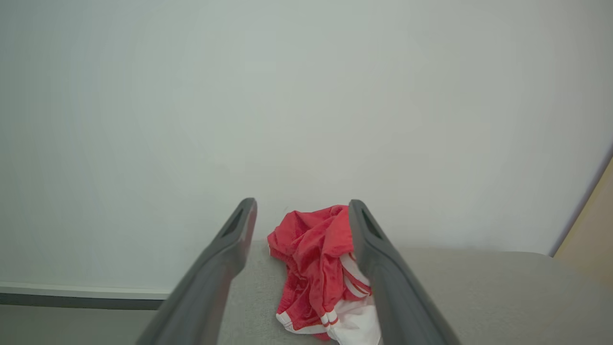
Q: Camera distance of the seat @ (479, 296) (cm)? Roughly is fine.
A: Close to 39 centimeters.
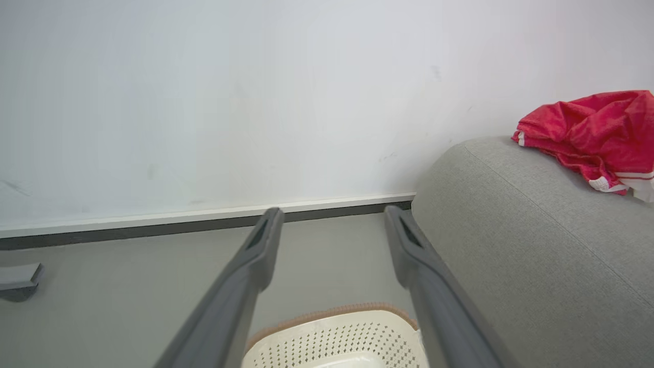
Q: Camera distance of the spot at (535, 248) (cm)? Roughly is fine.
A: Close to 38 centimeters.
